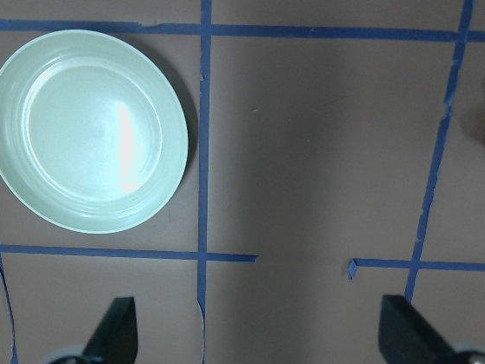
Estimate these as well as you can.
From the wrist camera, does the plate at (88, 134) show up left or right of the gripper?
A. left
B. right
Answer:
A
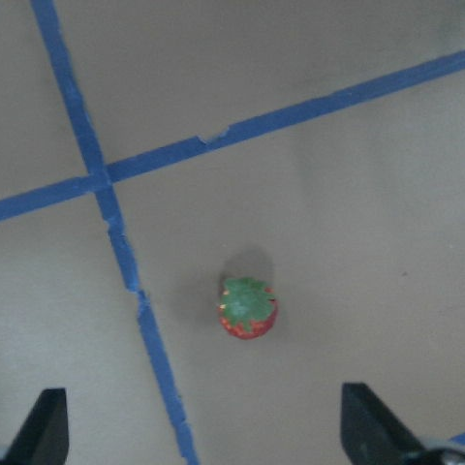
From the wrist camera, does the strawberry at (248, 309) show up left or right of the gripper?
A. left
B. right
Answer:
B
